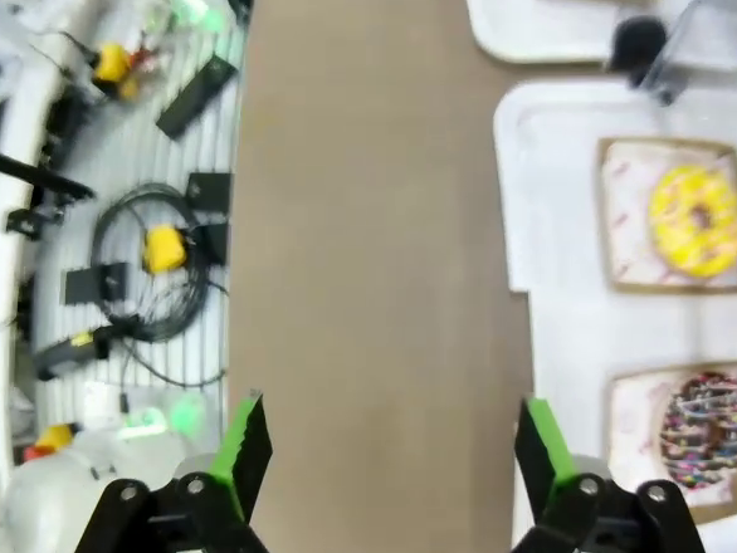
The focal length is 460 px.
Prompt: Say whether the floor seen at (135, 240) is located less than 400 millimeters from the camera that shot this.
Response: No.

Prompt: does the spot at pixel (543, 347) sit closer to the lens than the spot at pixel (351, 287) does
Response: Yes.

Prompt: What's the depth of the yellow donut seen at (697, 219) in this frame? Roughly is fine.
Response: 291 millimeters.

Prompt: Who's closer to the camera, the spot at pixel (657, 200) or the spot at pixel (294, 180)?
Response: The spot at pixel (657, 200).

